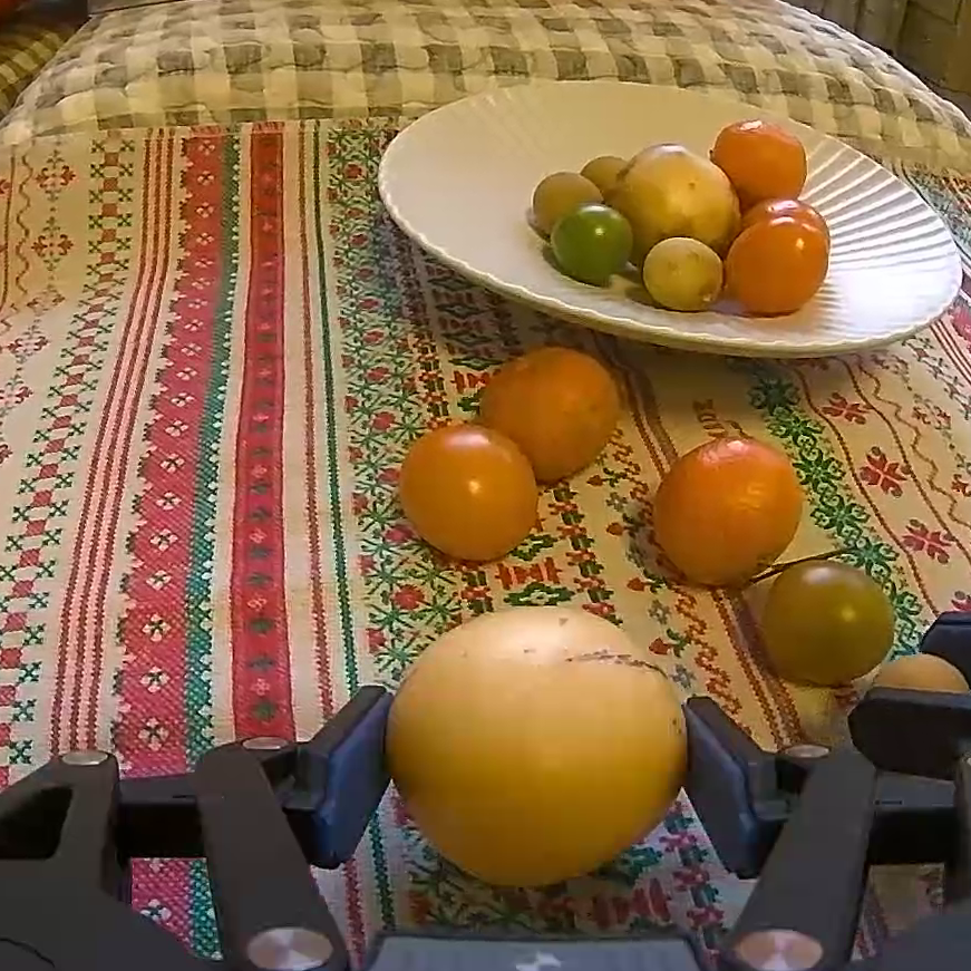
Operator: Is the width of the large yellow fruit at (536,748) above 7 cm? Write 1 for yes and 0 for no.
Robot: 0
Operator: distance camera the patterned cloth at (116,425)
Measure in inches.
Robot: It's 9.5 in away.
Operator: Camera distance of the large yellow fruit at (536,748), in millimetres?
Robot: Roughly 122 mm from the viewpoint.
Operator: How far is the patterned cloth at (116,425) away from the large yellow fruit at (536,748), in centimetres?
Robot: It comes to 19.0 cm.
